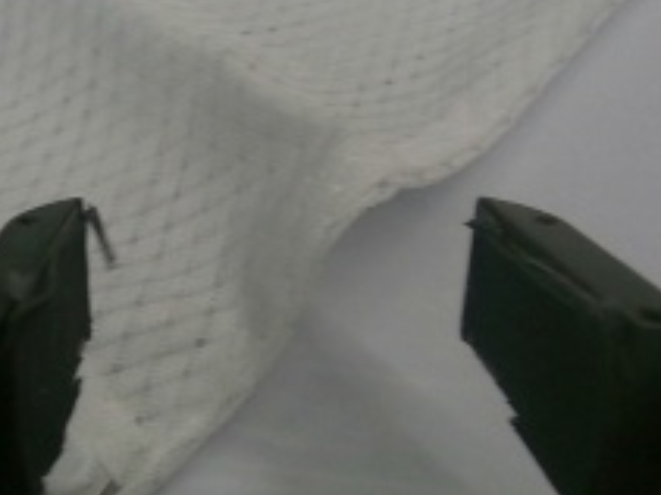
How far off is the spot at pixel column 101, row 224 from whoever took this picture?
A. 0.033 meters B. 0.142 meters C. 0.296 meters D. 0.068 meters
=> B
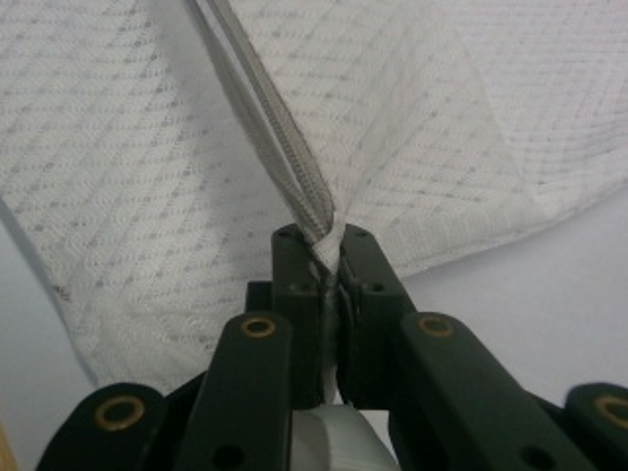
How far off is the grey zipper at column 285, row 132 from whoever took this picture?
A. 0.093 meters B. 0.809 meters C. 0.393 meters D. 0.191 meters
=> A
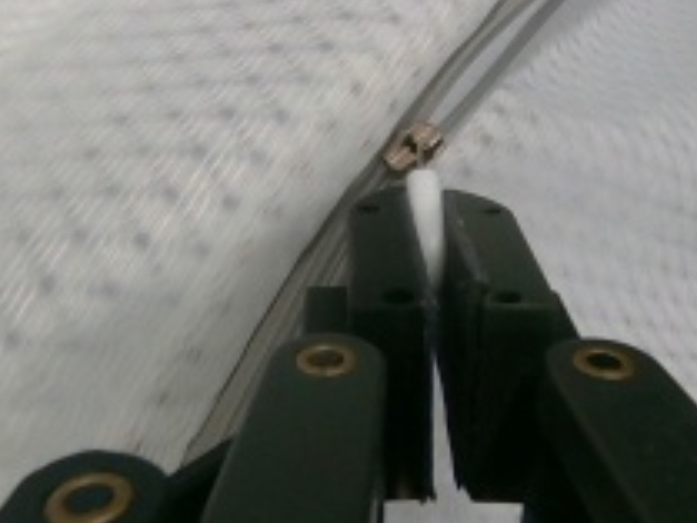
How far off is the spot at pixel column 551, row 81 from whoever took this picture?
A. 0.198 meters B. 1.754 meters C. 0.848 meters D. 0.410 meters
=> A
